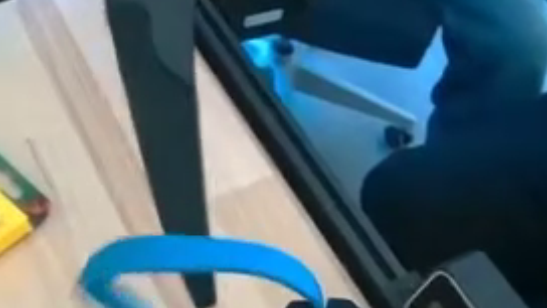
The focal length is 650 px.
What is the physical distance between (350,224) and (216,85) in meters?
0.13

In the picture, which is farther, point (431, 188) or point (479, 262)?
point (431, 188)

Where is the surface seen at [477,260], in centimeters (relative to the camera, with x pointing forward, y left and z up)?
(29.1, -9.1, -4.8)

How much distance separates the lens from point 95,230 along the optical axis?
327 millimetres

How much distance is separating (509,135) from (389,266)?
45.7cm

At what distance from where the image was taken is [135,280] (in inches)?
12.33

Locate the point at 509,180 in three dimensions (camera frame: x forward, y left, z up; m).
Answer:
(0.696, -0.250, -0.029)

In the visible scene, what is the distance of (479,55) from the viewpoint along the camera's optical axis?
0.87 m

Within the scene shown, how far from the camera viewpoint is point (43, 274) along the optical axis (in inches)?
12.00

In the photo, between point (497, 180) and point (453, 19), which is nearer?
point (497, 180)

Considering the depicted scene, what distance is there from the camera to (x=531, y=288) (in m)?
0.66

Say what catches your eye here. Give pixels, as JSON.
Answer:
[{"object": "blue band", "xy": [190, 256]}]

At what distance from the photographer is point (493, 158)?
0.72 m

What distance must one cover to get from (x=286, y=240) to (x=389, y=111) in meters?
0.87

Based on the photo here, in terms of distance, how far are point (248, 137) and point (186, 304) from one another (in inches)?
4.65

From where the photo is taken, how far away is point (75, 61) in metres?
0.40

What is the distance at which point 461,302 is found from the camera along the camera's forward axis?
0.28 metres

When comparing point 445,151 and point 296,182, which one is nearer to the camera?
point 296,182
